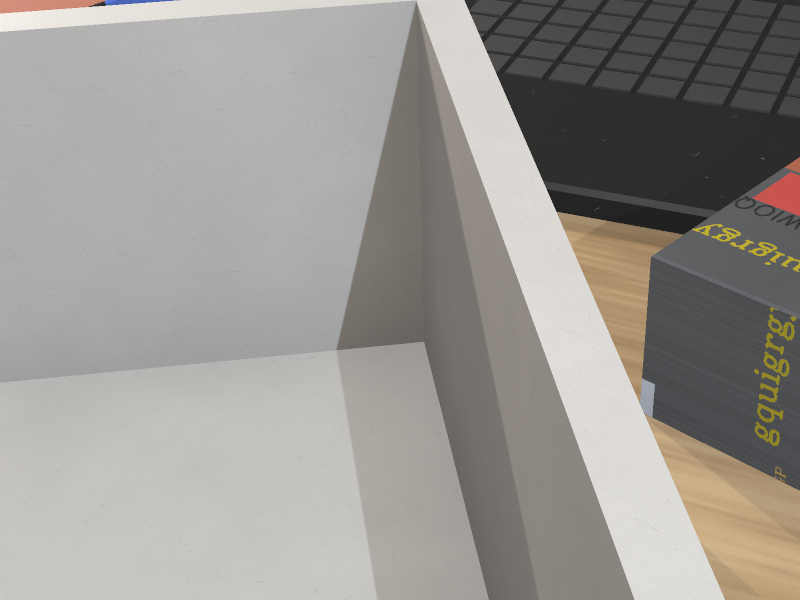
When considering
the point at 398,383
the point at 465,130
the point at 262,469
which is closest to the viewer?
the point at 465,130

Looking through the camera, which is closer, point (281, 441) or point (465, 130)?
point (465, 130)

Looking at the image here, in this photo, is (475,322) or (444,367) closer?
(475,322)

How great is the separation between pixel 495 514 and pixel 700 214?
210 mm

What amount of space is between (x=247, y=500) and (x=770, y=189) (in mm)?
182

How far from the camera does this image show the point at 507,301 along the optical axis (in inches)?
12.54

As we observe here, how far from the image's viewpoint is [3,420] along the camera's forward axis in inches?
18.20

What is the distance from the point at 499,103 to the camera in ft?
1.216

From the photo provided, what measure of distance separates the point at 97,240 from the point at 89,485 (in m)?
0.074

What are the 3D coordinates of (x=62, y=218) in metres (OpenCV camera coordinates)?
(-0.100, -0.024, 0.450)

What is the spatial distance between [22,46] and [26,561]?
0.463ft

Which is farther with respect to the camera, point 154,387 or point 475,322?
point 154,387

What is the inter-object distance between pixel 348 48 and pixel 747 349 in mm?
141

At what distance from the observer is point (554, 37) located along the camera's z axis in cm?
66.7

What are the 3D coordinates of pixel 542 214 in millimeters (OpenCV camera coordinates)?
(31, -18, 325)

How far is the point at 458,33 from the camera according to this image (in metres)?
0.407

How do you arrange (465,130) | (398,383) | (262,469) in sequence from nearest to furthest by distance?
(465,130) → (262,469) → (398,383)

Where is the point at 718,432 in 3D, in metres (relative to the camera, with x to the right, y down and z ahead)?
(0.093, 0.039, 0.441)

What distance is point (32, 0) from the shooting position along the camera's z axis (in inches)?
21.71

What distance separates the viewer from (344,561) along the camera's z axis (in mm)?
406

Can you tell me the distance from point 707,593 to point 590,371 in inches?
2.31

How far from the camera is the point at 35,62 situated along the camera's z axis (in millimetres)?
423

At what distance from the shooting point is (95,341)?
0.475m
